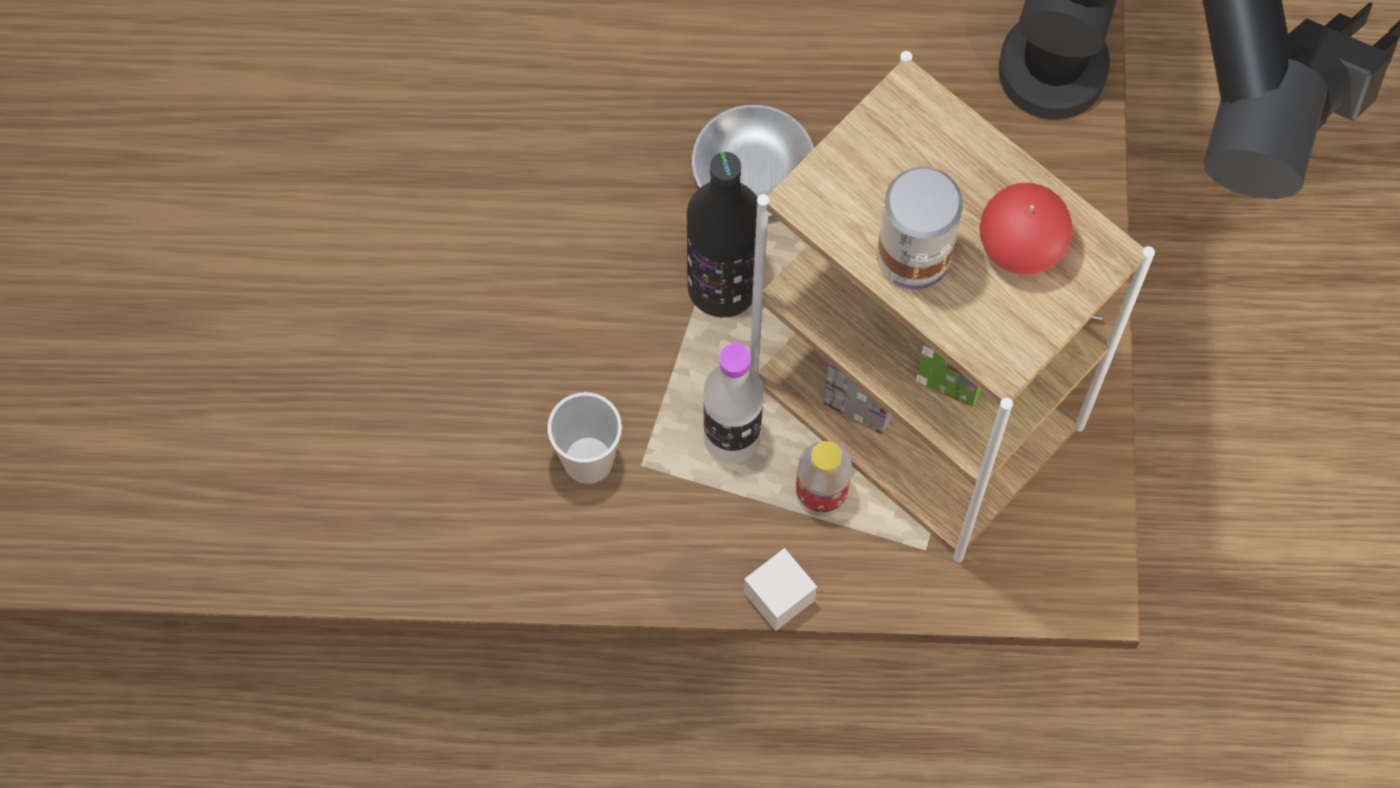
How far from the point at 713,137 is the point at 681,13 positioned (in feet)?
0.534

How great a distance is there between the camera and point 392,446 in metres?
2.855

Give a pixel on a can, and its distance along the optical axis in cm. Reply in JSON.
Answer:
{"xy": [919, 227], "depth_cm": 229.6}

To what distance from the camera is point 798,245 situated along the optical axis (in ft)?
9.615

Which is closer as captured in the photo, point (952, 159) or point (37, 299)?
point (952, 159)

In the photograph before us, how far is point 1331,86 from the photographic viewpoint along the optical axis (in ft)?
8.258

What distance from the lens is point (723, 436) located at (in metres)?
2.772

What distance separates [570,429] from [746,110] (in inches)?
16.24

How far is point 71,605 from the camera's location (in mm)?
2797

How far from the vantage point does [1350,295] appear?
358.0 cm

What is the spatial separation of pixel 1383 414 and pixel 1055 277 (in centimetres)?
125.3

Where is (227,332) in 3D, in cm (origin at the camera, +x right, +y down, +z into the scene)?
(-49.9, -6.5, 289.8)

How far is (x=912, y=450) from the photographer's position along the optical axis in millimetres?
2835

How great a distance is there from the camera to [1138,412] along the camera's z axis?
138.76 inches

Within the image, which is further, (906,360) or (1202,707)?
(1202,707)

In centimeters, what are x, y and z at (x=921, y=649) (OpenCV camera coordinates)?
(27.6, 31.8, 341.8)

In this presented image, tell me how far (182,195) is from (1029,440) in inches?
37.07

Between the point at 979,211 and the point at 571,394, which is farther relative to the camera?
the point at 571,394
